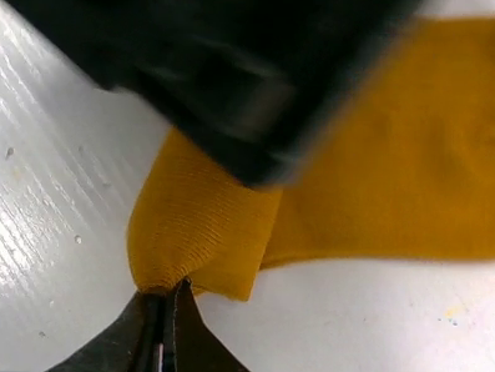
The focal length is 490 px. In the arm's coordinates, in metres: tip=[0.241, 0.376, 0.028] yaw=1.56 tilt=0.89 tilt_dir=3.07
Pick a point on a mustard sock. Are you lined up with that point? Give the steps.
Mustard sock: pixel (398, 172)
Spot straight below the gripper: (164, 286)
Offset right in the picture ≈ 0.080 m
Offset up in the picture ≈ 0.039 m
Picture right, in the arm's axes = (cos(yaw), sin(yaw)) = (cos(1.56), sin(1.56)) = (0.011, 1.000)
Picture up, in the arm's axes = (-sin(yaw), cos(yaw)) = (-1.000, 0.011)
Move = offset right × picture right + offset up × picture up = 0.080 × (0.011, 1.000) + 0.039 × (-1.000, 0.011) = (-0.038, 0.080) m
New position = tip + move = (0.241, 0.376) + (-0.038, 0.080) = (0.203, 0.456) m
Distance to move = √((-0.038)² + 0.080²) = 0.089 m
Lined up (within 0.02 m)? 0.089 ≥ 0.02, so no
